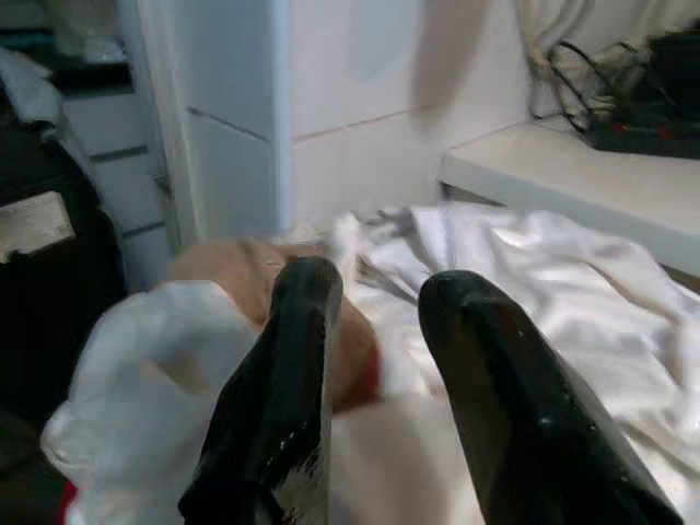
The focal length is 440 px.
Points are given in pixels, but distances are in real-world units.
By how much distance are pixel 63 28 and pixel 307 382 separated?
1197mm

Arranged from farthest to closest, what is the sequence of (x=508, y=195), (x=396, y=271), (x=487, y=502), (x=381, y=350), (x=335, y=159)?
1. (x=508, y=195)
2. (x=335, y=159)
3. (x=396, y=271)
4. (x=381, y=350)
5. (x=487, y=502)

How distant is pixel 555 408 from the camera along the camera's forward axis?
0.197ft

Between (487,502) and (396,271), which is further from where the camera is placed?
(396,271)

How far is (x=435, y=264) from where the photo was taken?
237 millimetres

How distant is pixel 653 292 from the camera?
208 mm

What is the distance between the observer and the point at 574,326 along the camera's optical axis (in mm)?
189

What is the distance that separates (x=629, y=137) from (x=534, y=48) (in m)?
0.153

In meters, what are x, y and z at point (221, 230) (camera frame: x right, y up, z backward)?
(-0.116, 0.023, -0.415)

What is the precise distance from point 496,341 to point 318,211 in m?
0.305

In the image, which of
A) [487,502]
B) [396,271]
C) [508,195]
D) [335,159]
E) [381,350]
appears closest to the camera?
[487,502]

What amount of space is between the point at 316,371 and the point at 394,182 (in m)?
0.373

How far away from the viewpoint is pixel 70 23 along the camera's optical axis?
943 millimetres

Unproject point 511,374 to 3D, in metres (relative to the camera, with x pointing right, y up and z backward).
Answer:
(0.024, -0.017, -0.065)

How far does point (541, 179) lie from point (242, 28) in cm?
30.2

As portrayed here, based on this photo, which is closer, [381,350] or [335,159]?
[381,350]

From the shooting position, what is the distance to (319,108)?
32.3 centimetres

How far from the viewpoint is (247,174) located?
354mm

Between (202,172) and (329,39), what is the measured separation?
171mm

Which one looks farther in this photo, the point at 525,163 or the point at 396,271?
the point at 525,163

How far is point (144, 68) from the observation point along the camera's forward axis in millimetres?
384

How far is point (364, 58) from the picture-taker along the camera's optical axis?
1.091 ft

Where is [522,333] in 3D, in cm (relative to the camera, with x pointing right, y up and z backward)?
(2.8, -1.2, -7.1)
